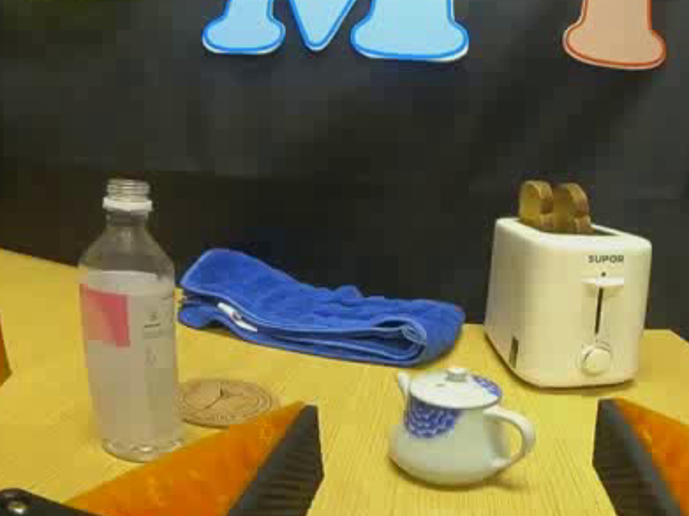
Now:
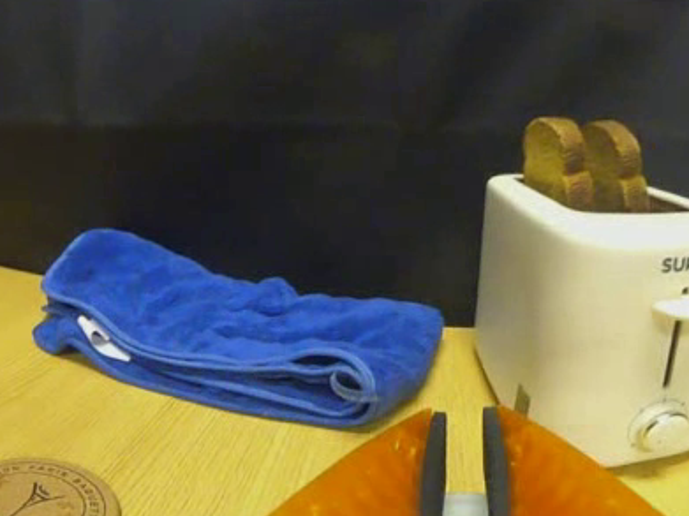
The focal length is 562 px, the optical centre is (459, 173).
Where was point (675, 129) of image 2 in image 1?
[628, 190]
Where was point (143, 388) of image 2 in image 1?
[269, 346]
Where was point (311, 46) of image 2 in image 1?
[381, 129]
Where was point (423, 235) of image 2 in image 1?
[445, 266]
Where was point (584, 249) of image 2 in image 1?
[548, 252]
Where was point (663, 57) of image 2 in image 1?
[617, 138]
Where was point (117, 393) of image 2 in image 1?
[252, 349]
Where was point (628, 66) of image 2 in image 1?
[596, 145]
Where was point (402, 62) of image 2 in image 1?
[441, 142]
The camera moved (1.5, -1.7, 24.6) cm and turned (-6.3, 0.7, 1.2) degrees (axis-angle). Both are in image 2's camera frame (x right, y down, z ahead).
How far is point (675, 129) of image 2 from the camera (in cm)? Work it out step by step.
In image 1: (628, 190)
Lens distortion: too large to triangulate
Depth by eye ~ 49.8 cm
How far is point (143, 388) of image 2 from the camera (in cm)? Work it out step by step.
In image 1: (269, 346)
Lens distortion: too large to triangulate
Depth by eye ~ 32.5 cm
